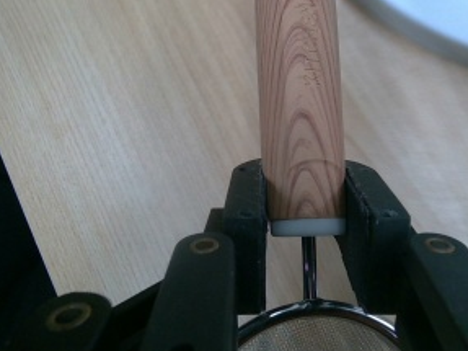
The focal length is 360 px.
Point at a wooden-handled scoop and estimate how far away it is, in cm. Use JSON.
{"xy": [302, 136], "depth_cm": 9.3}
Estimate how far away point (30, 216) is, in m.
0.146
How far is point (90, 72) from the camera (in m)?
0.146
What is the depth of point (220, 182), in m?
0.136
